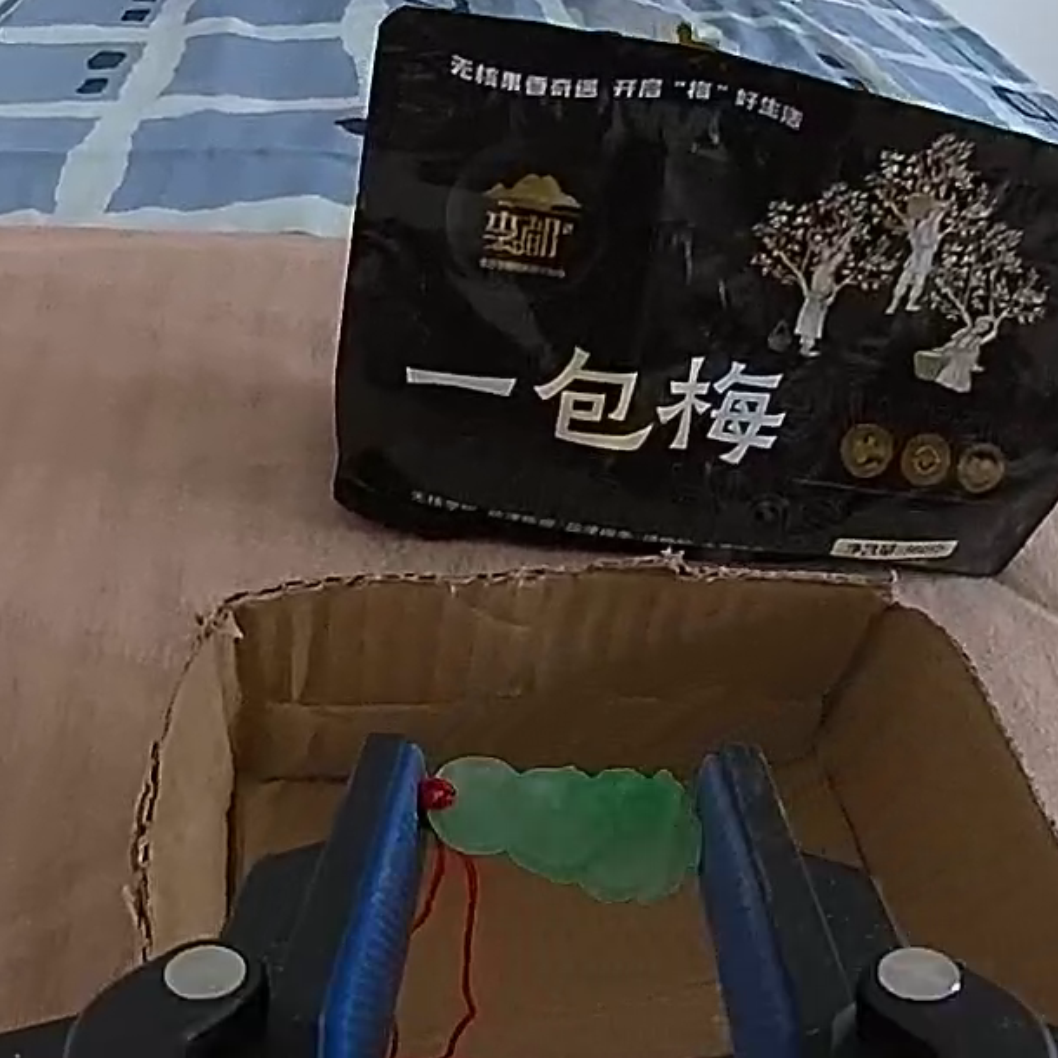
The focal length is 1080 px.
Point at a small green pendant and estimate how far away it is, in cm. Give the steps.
Location: (612, 833)
Opposite edges: (560, 881), (569, 768)
Size in the image = sqrt((569 - 560)**2 + (881 - 768)**2) = 113 px
Actual size ~ 1.3 cm
Depth = focal length * actual size / size in the image = 1080 * 1.3 / 113 = 12.4 cm
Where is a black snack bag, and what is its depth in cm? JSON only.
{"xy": [699, 299], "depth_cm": 29.6}
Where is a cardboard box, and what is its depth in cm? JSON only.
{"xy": [900, 739], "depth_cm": 24.5}
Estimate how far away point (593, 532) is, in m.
0.326
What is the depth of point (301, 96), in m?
0.600
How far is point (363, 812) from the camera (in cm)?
10.4
